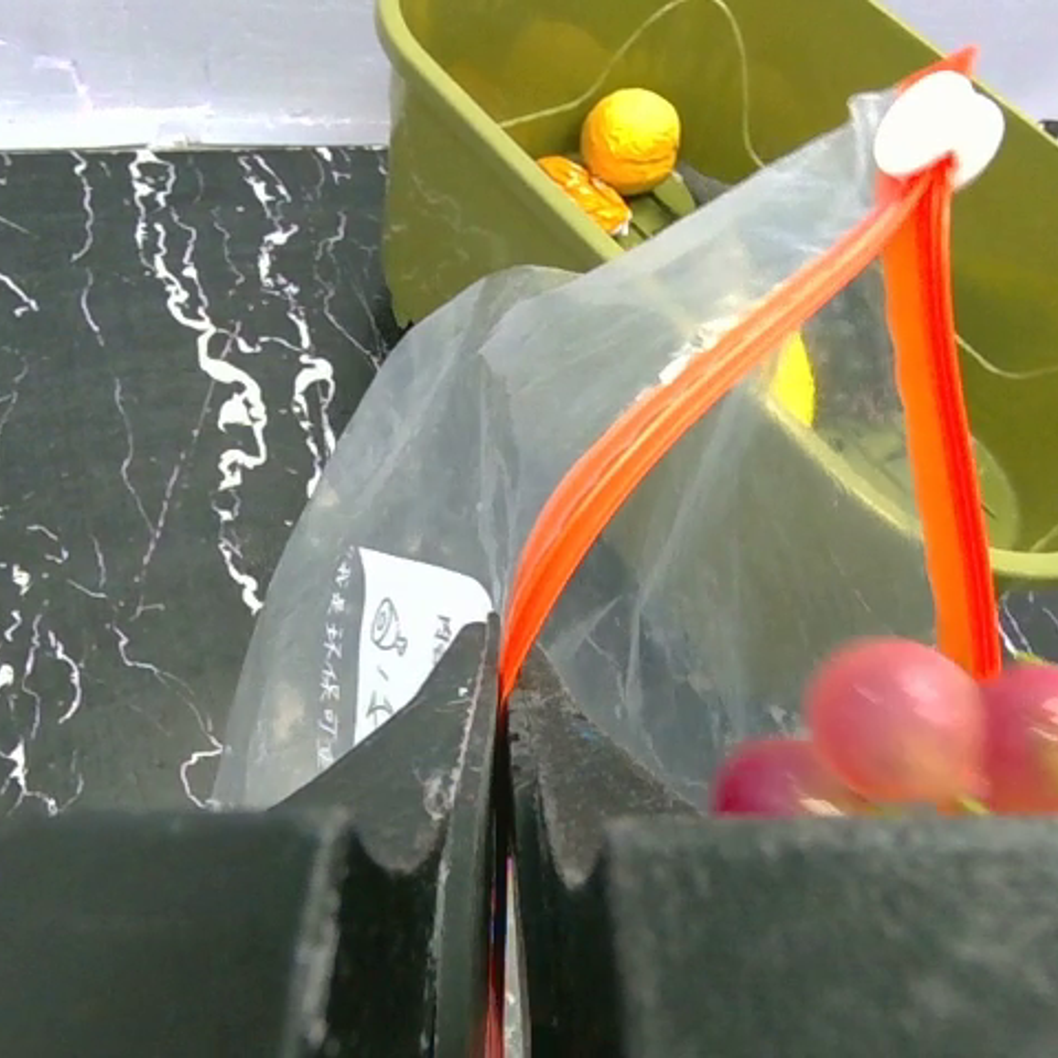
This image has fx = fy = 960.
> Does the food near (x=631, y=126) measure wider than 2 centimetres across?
Yes.
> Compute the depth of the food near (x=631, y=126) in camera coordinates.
0.546 metres.
